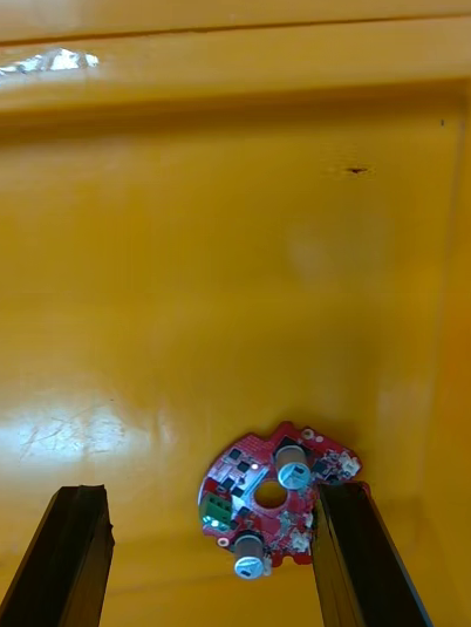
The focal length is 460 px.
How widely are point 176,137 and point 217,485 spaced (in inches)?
7.05

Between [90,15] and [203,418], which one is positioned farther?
[203,418]

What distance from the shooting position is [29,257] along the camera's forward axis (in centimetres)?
19.2

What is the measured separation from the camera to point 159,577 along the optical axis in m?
0.284

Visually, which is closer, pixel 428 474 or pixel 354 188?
pixel 354 188

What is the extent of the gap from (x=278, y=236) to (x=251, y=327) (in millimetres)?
46

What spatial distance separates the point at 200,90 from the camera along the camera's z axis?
0.385 ft

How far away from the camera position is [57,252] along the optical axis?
0.633 feet

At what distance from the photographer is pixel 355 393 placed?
0.807ft

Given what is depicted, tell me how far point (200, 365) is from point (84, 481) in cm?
9.2

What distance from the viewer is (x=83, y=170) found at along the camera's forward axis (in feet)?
0.592

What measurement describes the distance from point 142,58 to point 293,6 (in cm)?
4.0

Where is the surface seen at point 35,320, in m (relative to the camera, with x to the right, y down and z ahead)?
(-0.090, 0.003, 0.204)

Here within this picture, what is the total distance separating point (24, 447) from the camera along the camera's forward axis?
0.232m

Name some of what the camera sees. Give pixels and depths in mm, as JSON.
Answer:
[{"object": "circuit board", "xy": [274, 498], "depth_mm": 263}]

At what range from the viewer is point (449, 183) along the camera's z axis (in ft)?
0.672

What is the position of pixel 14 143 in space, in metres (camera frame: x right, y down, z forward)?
(-0.087, -0.067, 0.172)

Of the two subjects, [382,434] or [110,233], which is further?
[382,434]
